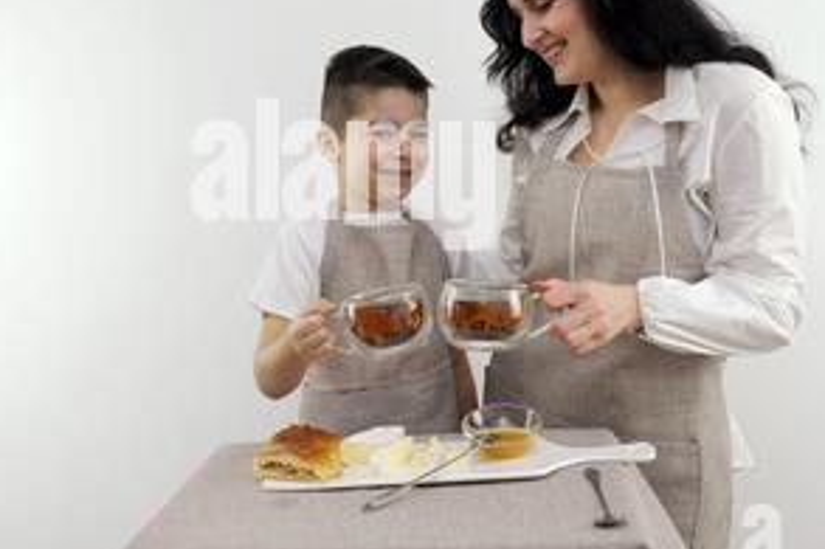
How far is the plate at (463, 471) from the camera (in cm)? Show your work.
Edges: (261, 481), (655, 456)
Actual size ≈ 38.0 cm
Size in the image = √((655 − 261)² + (481 − 456)²) = 395 px
Focal length ≈ 980 px
Depth = focal length × actual size / size in the image = 980 × 38.0 / 395 = 94.3 cm
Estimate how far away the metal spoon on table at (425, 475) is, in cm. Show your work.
Edges: (366, 511), (486, 436)
Actual size ≈ 13.1 cm
Size in the image = √((486 − 366)² + (511 − 436)²) = 142 px
Depth = focal length × actual size / size in the image = 980 × 13.1 / 142 = 90.4 cm
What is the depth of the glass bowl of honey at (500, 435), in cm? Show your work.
Edges: (462, 429), (539, 429)
Actual size ≈ 7.9 cm
Size in the image = 539 − 462 = 77 px
Depth = focal length × actual size / size in the image = 980 × 7.9 / 77 = 100.5 cm
